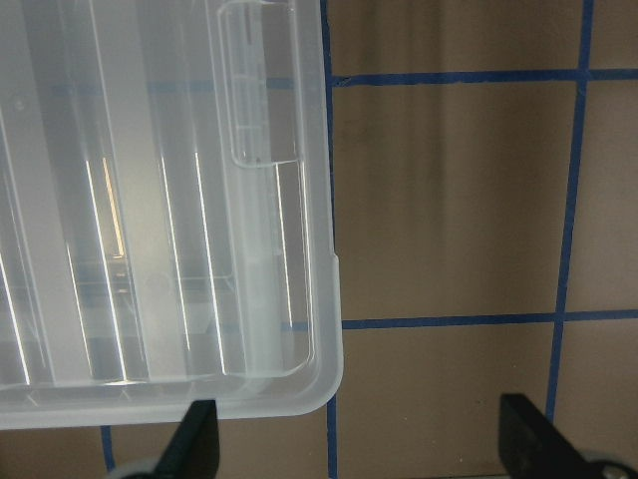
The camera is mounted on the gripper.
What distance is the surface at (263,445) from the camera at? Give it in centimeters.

Along the camera's viewing axis, the surface at (263,445) is 51.2 centimetres out.

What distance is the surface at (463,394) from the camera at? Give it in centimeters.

Along the camera's viewing axis, the surface at (463,394) is 50.1 centimetres out.

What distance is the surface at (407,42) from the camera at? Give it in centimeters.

Along the camera's viewing axis, the surface at (407,42) is 41.5 centimetres out.

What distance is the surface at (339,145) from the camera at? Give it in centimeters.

Along the camera's viewing axis, the surface at (339,145) is 43.5 centimetres out.

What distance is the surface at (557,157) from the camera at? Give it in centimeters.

Along the camera's viewing axis, the surface at (557,157) is 44.2 centimetres out.

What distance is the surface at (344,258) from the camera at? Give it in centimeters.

Along the camera's viewing axis, the surface at (344,258) is 46.2 centimetres out.

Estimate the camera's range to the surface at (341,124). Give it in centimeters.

The range from the camera to the surface at (341,124) is 43.0 centimetres.

